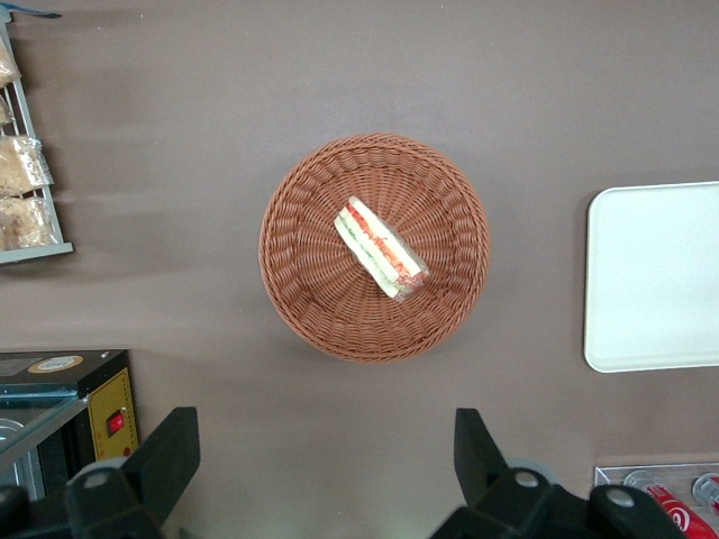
Estimate the basket near (322, 292)'s real width, not how big it looks in the image.
(A) 8 in
(B) 11 in
(B)
how far the basket near (322, 292) from the tray near (653, 244)
(A) 18 in
(B) 36 in
(C) 72 in
(A)
Give me the depth of the tray near (653, 244).
(A) 50 in
(B) 24 in
(B)
What's the distance to the basket near (322, 292) from the camera position?
(A) 24 in
(B) 51 in
(A)
